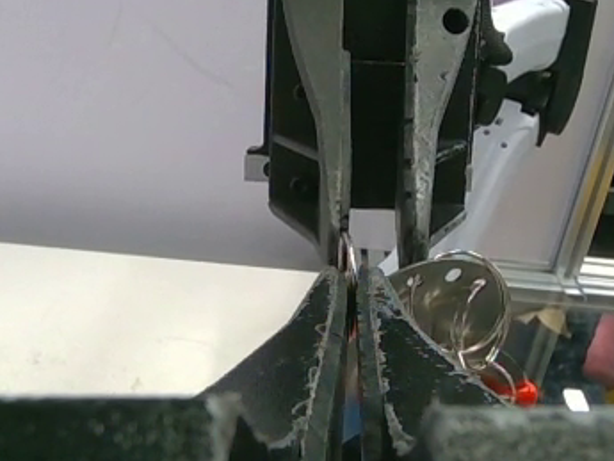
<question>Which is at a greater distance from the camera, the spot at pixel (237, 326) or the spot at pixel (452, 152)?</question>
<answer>the spot at pixel (237, 326)</answer>
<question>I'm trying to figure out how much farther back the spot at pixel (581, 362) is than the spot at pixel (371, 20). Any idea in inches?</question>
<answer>19.4 inches</answer>
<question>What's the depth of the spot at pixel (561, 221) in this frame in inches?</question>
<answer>32.7 inches</answer>
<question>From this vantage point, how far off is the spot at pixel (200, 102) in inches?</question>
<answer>29.8 inches</answer>
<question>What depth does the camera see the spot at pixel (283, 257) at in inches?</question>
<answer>33.6 inches</answer>
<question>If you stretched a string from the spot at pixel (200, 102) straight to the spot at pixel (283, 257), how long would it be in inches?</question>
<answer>8.4 inches</answer>
